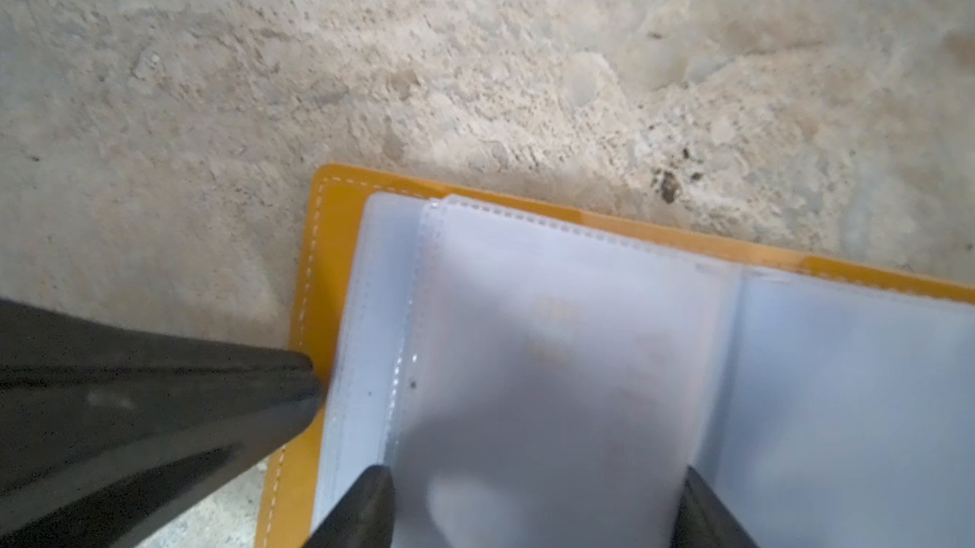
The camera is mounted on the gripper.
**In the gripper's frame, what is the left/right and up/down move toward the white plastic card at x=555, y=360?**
You'd move 8 mm to the right and 27 mm up.

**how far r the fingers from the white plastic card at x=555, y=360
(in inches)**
Close to 1 inch.

